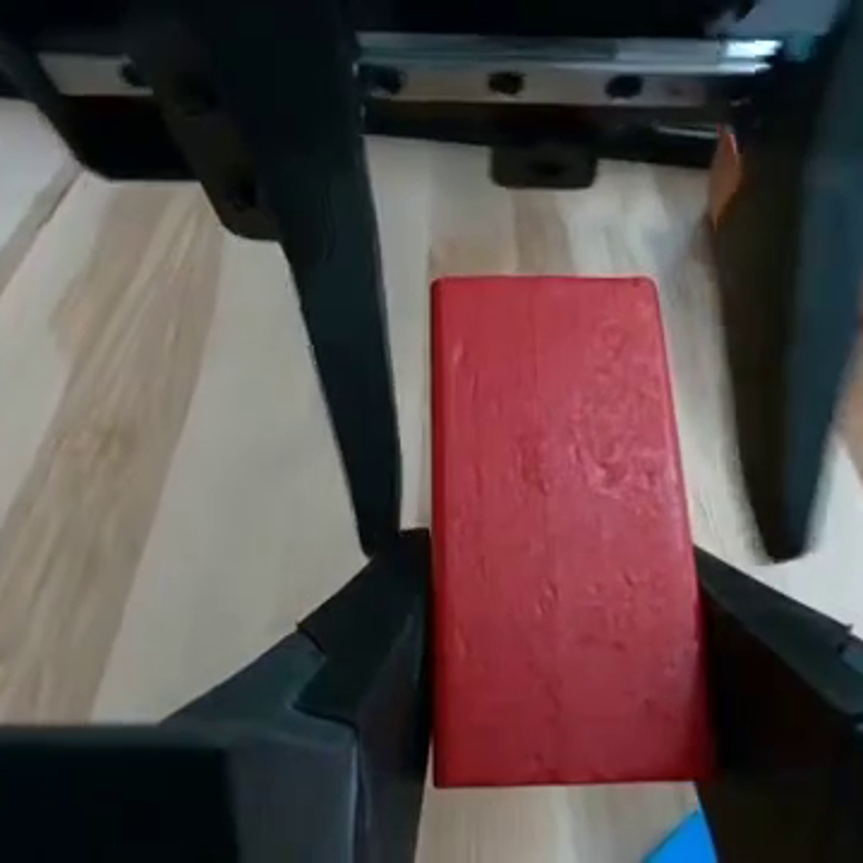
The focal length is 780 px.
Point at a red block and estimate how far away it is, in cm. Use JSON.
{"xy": [571, 674], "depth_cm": 8.1}
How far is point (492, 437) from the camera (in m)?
0.092
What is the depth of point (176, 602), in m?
0.237
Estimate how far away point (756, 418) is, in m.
0.118
